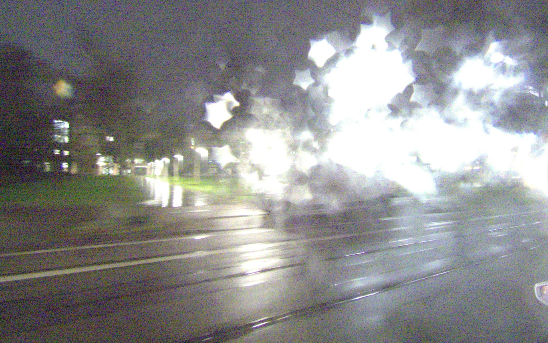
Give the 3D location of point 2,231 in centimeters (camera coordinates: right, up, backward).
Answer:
(-671, -135, -689)

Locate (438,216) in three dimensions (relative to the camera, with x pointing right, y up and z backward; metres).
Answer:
(6.07, -1.53, -10.49)

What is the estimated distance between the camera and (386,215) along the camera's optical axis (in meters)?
10.7

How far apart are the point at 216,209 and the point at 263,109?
8.40 m

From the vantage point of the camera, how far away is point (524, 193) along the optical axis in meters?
19.8

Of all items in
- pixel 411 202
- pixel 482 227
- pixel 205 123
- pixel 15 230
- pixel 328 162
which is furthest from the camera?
pixel 205 123

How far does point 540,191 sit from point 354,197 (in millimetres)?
21140

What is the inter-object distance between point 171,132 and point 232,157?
3070cm

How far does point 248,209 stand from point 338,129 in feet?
127

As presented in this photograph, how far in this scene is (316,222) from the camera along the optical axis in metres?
9.30

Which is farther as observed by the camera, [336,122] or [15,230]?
[336,122]

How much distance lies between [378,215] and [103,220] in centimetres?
927

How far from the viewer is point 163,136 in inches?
1432

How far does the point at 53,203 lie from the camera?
34.8 feet

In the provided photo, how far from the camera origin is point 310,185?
1003 centimetres

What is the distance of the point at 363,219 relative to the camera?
978 cm

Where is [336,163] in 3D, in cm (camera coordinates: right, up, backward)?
(227, 35, -1064)

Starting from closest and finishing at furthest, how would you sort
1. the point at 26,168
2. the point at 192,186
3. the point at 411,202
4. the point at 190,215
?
the point at 190,215, the point at 411,202, the point at 192,186, the point at 26,168

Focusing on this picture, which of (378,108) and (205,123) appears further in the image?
(205,123)

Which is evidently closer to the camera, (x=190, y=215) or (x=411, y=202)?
(x=190, y=215)

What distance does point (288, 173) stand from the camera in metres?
11.9

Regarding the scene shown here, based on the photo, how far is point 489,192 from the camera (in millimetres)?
17487

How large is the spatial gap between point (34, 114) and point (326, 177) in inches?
1051
